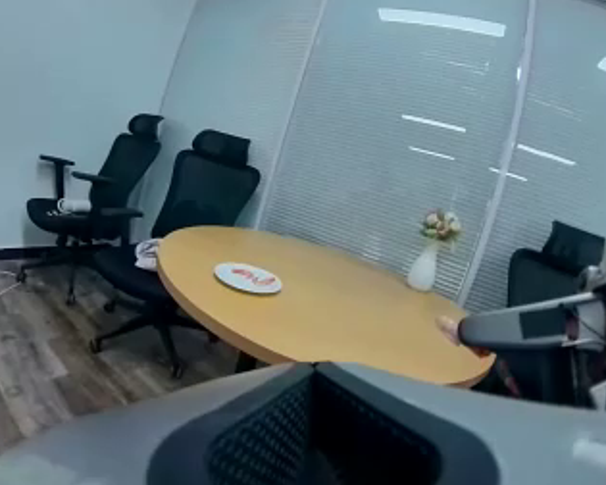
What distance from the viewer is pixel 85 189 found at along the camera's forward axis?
1681mm

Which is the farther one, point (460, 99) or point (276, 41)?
point (276, 41)

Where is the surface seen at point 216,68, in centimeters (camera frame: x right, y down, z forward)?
(-54.1, -107.4, 156.6)

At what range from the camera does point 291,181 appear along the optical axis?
1439 mm

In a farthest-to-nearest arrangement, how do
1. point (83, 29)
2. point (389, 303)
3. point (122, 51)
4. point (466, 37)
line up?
1. point (122, 51)
2. point (83, 29)
3. point (466, 37)
4. point (389, 303)

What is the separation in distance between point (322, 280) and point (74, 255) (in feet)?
5.287

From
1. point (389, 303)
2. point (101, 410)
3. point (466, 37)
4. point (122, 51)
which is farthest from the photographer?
point (122, 51)

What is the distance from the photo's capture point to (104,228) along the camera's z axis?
1441 millimetres

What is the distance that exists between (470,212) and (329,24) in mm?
1176

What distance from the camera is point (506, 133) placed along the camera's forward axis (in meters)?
1.017

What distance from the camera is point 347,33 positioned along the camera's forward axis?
4.064 feet

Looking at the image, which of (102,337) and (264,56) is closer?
(102,337)

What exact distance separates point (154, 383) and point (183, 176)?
1034 millimetres

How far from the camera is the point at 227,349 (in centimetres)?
149.9

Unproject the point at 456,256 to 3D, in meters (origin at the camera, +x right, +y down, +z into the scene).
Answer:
(0.652, 0.070, 1.156)

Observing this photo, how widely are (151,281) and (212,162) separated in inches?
27.98

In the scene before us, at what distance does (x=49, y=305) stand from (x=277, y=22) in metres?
2.005

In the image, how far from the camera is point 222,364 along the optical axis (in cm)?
136.6

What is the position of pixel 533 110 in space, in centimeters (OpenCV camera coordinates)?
(97.9, -53.2, 95.6)

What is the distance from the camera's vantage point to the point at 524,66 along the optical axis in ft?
3.080

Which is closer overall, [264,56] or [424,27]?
[424,27]

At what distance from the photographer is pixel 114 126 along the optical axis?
5.509 ft

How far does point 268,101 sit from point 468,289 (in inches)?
53.07
